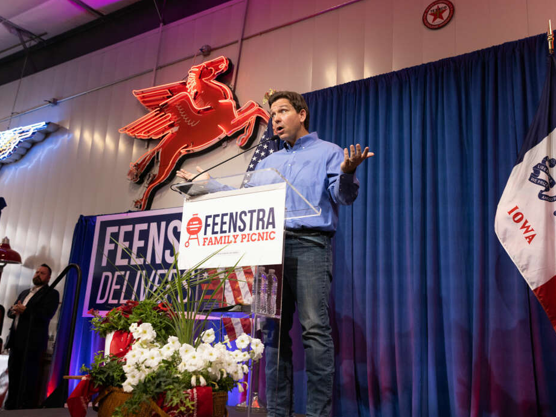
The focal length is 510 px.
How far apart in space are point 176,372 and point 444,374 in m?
2.18

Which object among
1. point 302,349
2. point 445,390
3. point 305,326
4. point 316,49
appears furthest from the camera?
point 316,49

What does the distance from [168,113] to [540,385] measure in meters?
4.24

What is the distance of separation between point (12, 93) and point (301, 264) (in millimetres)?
7156

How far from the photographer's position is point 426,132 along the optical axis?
11.7 feet

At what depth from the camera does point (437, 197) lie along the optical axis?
11.2ft

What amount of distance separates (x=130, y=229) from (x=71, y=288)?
129 cm

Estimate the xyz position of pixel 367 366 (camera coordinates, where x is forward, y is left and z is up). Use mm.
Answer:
(3338, -588, -1034)

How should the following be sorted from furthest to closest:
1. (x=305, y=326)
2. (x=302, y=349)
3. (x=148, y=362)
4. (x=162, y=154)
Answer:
(x=162, y=154), (x=302, y=349), (x=305, y=326), (x=148, y=362)

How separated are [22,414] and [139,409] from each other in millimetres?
1559

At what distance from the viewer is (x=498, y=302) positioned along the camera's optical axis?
2966 millimetres

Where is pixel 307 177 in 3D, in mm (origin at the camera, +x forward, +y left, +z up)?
(2100, -121, 126)

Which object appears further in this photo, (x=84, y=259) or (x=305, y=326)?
(x=84, y=259)

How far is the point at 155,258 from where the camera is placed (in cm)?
498

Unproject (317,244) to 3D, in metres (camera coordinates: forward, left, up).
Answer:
(2.00, -0.16, -0.14)

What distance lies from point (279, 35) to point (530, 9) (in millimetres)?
2225

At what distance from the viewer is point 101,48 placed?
6.66 metres

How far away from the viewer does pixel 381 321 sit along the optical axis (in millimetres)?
3373

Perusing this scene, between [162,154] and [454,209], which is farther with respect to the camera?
[162,154]

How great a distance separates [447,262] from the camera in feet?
10.6

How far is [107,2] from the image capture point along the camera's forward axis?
646 centimetres

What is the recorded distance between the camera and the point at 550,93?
281 cm

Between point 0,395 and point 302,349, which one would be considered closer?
point 302,349
